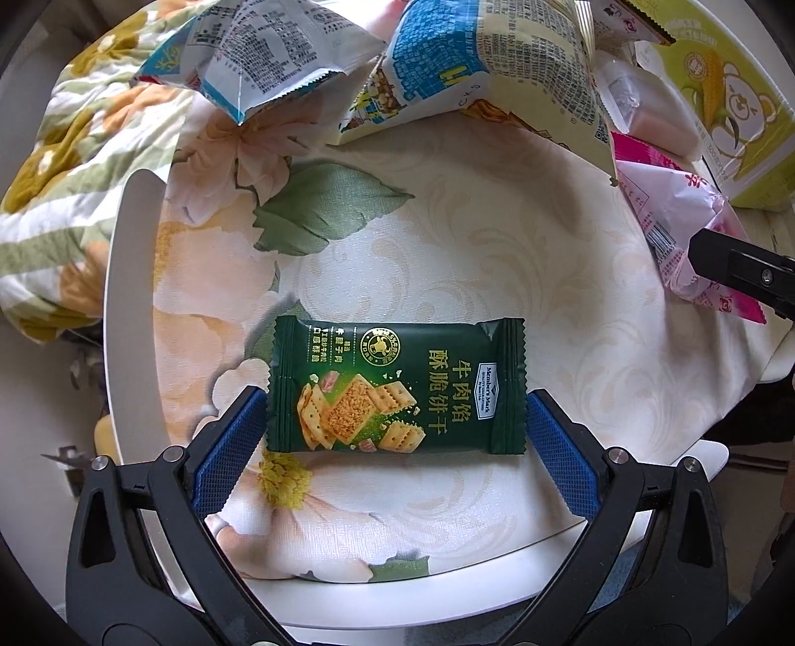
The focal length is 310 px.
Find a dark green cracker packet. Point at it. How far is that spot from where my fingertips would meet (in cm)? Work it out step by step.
Where the fingertips would meet: pixel (397, 384), depth ≈ 13.1 cm
Dark green cracker packet: pixel (365, 386), depth ≈ 10.2 cm
Forward = object depth − fingertip depth = 10.2 − 13.1 = -2.9 cm
Right of the fingertips ≈ -1.1 cm
Down from the fingertips ≈ -0.7 cm
Distance = √(forward² + right² + down²) = √((-2.9)² + (-1.1)² + (-0.7)²) = 3.2 cm
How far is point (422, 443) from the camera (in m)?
0.10
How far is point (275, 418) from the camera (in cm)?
9.8
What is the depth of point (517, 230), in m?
0.12
